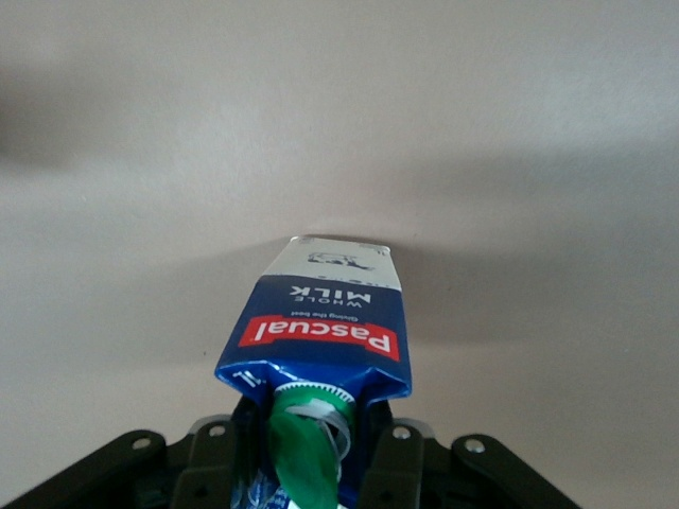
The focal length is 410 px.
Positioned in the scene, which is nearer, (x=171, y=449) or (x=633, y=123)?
(x=171, y=449)

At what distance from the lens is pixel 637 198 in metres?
0.310

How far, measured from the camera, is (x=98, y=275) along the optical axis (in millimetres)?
347

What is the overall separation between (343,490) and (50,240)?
1.097 ft

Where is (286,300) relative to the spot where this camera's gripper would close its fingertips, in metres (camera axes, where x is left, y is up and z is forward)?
(0.012, 0.045, 0.002)

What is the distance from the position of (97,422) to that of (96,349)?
0.248ft

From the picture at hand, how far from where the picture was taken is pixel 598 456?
0.363 m

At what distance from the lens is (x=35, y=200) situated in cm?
33.5

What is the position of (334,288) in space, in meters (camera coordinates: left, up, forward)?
(0.004, -0.013, 0.179)

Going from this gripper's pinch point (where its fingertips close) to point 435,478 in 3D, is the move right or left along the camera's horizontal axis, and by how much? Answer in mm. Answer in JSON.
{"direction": "right", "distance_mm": 34}

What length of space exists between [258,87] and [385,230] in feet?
0.474

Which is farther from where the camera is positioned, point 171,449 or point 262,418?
point 262,418

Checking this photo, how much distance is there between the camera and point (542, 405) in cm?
35.4

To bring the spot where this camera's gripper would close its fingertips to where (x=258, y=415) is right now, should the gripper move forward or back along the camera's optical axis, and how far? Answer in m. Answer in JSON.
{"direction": "back", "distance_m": 0.027}

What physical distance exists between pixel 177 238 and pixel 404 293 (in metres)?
0.191

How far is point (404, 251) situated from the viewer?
32.9 centimetres

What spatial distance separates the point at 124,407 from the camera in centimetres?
37.7

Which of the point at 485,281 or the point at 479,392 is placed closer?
the point at 485,281

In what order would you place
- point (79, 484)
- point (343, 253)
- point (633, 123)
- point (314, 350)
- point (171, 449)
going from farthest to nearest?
1. point (633, 123)
2. point (343, 253)
3. point (314, 350)
4. point (171, 449)
5. point (79, 484)

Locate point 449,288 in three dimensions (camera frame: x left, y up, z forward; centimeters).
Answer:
(-8.6, -2.4, 33.4)

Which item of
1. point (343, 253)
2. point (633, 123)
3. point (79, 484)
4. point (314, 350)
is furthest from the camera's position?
point (633, 123)

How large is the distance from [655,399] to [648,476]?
3.04 inches

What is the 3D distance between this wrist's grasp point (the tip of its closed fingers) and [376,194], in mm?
195

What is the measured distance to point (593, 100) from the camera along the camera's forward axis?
0.295 meters

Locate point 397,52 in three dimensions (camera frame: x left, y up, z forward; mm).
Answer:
(-39, 149, 295)

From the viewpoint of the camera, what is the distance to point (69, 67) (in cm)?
30.8

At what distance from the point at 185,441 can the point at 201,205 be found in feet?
0.789
